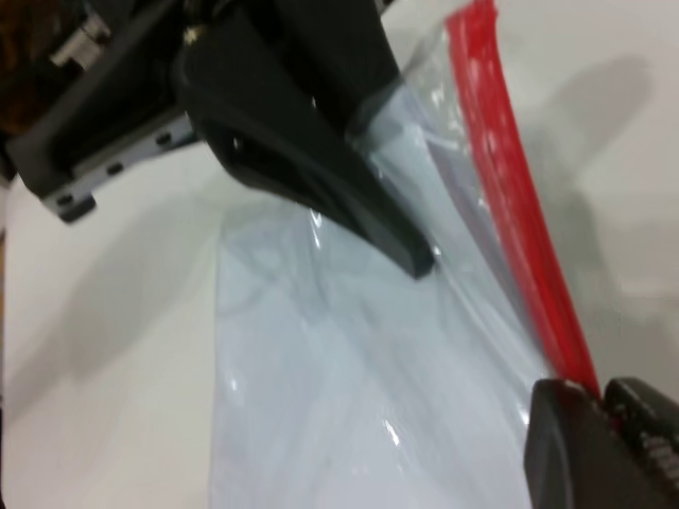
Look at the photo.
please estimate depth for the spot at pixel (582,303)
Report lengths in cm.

Its depth is about 21.9 cm.

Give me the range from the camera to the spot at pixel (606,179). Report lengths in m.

Maybe 0.231 m.

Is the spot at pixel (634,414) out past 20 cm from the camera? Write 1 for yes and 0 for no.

0

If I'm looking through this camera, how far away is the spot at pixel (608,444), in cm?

It's 9.6 cm away.

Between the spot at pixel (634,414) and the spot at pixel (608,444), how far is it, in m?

I get 0.016 m.

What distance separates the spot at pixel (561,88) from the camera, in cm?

It's roughly 25.9 cm from the lens.

